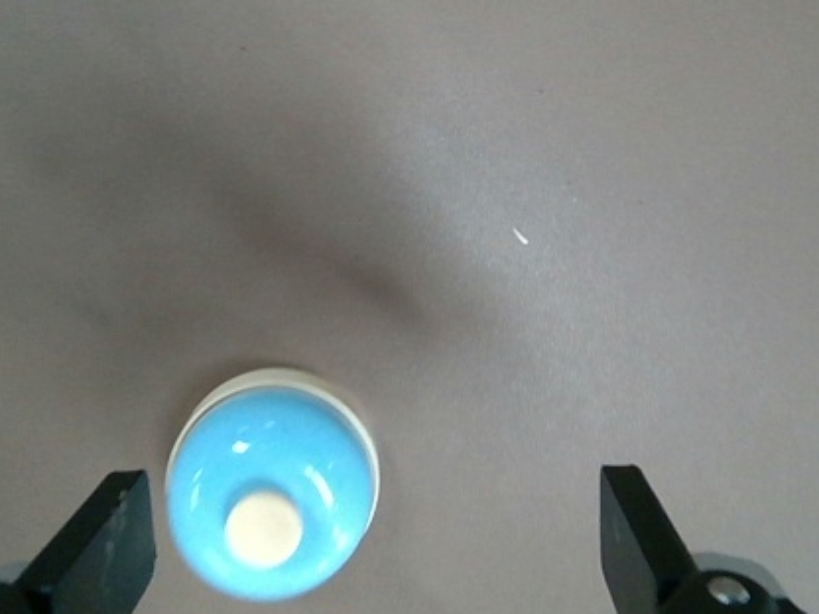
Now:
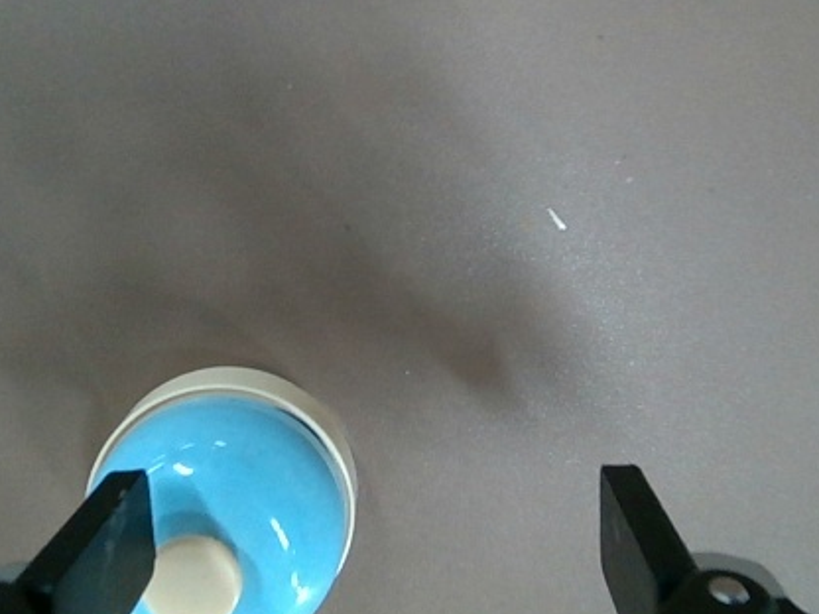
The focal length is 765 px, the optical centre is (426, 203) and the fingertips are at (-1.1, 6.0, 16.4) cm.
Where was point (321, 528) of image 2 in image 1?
[355, 485]
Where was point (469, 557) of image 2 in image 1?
[475, 507]
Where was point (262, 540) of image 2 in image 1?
[313, 494]
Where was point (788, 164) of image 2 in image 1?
[698, 176]
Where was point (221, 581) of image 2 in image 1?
[286, 526]
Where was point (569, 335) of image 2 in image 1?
[539, 326]
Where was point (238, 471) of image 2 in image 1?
[287, 444]
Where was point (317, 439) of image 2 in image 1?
[344, 417]
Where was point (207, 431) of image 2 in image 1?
[258, 417]
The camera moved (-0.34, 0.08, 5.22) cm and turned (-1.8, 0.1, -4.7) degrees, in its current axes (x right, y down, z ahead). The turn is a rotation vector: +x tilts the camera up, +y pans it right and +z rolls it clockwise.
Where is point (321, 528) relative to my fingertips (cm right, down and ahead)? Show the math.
Match in image 1: (355, 485)
Lens distortion: small
With the camera's turn undone = (355, 485) rotated by (1.8, -0.1, 4.7) degrees = (333, 451)
Parallax in y = 451 - 528 = -77 px
Pixels from centre = 451 - 203 = 248 px
Depth = (focal length * move down - pixels from centre * move ahead) / parallax = (765 * 0.08 - 248 * 5.22) / (-77) = (61.2 - 1294.56) / (-77) = -1233.36 / (-77) = 16.0 cm
Right of the camera = (x - centre x) * depth / focal length = (321 - 426) * 16.0 / 765 = -2.2 cm
Down from the camera = (y - centre y) * depth / focal length = (528 - 203) * 16.0 / 765 = 6.8 cm
Offset = (right, down, depth) - fingertips = (-2.2, 6.8, 16.0) - (-1.1, 6.0, 16.4) = (-1.1, 0.8, -0.4) cm
Between the fingers? yes
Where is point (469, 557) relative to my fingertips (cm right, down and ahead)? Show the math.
Match in image 1: (475, 507)
Lens distortion: small
With the camera's turn undone = (475, 507) rotated by (1.8, -0.1, 4.7) degrees = (449, 482)
Parallax in y = 482 - 557 = -75 px
Pixels from centre = 482 - 203 = 279 px
Depth = (focal length * move down - pixels from centre * move ahead) / parallax = (765 * 0.08 - 279 * 5.22) / (-75) = (61.2 - 1456.38) / (-75) = -1395.18 / (-75) = 18.6 cm
Right of the camera = (x - centre x) * depth / focal length = (469 - 426) * 18.6 / 765 = 1.0 cm
Down from the camera = (y - centre y) * depth / focal length = (557 - 203) * 18.6 / 765 = 8.6 cm
Offset = (right, down, depth) - fingertips = (1.0, 8.6, 18.6) - (-1.1, 6.0, 16.4) = (2.1, 2.6, 2.2) cm
Between the fingers? no
